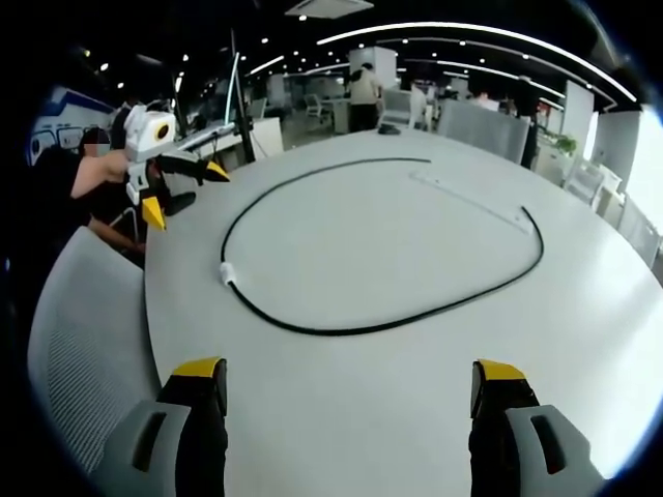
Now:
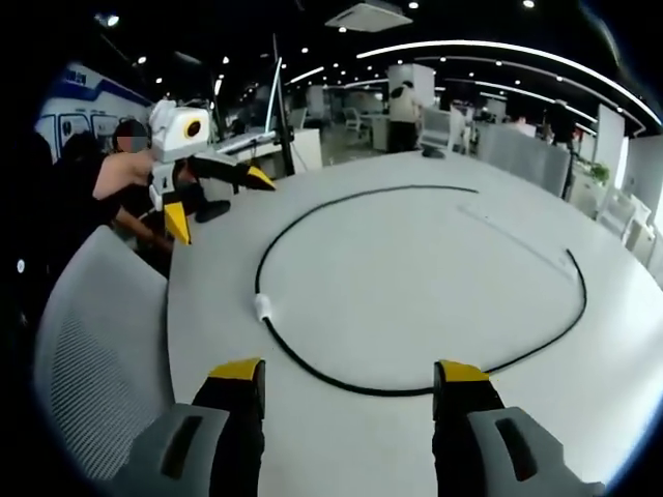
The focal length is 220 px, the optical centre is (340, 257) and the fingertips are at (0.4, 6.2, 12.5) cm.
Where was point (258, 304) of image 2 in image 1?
[223, 272]
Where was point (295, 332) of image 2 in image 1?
[259, 294]
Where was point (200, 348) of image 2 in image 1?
[176, 319]
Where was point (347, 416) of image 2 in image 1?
[310, 357]
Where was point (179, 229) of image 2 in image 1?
[156, 217]
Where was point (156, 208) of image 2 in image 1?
[134, 203]
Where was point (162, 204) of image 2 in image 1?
[139, 199]
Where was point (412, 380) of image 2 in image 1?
[370, 319]
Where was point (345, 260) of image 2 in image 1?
[302, 227]
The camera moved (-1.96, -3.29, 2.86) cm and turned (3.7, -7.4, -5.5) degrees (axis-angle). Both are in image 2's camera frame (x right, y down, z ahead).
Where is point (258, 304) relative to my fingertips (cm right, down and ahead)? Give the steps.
Match in image 1: (223, 272)
Lens distortion: too large to triangulate
Estimated depth ≈ 23.4 cm
Right of the camera ≈ -9.3 cm
Down from the camera ≈ 5.4 cm
Offset = (right, down, depth) − fingertips = (-9.3, 5.4, 23.4) − (0.4, 6.2, 12.5) = (-9.7, -0.8, 10.9) cm
Between the fingers? no
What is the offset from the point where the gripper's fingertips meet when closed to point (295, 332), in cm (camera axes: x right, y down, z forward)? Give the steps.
Match in image 1: (259, 294)
Lens distortion: too large to triangulate
Estimated depth ≈ 22.1 cm
Right of the camera ≈ -4.7 cm
Down from the camera ≈ 8.0 cm
Offset = (right, down, depth) − fingertips = (-4.7, 8.0, 22.1) − (0.4, 6.2, 12.5) = (-5.1, 1.8, 9.6) cm
Between the fingers? no
